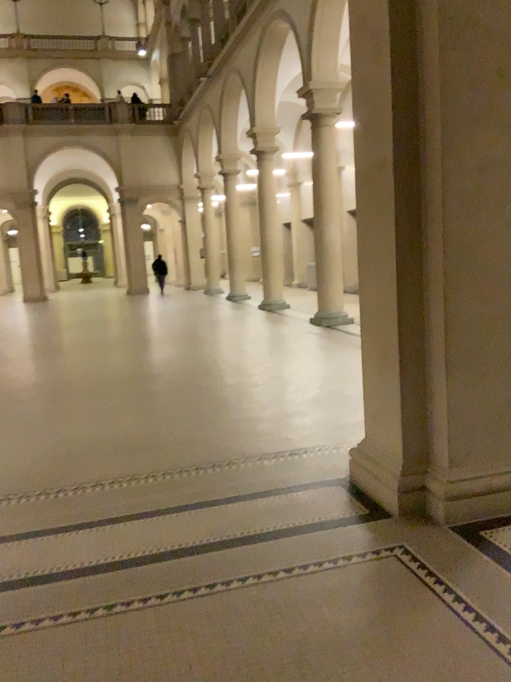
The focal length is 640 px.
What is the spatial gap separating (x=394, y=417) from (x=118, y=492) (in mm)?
1958

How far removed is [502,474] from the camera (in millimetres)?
3729

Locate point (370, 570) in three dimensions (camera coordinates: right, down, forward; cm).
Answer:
(57, 113, 316)

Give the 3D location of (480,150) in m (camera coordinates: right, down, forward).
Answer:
(1.25, -1.05, 3.48)

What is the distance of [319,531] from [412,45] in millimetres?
2782

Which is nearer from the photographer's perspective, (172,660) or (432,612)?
(172,660)

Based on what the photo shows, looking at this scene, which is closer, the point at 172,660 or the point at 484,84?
the point at 172,660

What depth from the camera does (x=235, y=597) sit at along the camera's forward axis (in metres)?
3.00

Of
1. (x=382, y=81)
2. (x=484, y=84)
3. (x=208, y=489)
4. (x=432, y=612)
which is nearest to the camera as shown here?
(x=432, y=612)

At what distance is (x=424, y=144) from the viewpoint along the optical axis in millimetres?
3572

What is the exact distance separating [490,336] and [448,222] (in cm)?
71

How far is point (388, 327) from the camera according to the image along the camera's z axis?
389cm

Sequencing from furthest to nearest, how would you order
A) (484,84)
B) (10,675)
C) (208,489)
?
(208,489) > (484,84) > (10,675)

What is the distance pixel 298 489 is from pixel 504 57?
2.89m

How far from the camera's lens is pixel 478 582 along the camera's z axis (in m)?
2.98

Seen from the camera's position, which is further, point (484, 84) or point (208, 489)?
point (208, 489)

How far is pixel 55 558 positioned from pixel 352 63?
3.31m

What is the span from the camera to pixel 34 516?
4.10 meters

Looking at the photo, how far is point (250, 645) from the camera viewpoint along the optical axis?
2627mm

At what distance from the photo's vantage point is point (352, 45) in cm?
372

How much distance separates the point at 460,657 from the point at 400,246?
219 centimetres

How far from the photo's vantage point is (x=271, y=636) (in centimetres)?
268

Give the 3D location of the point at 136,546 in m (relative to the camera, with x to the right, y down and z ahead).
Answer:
(-0.67, 1.15, 3.61)
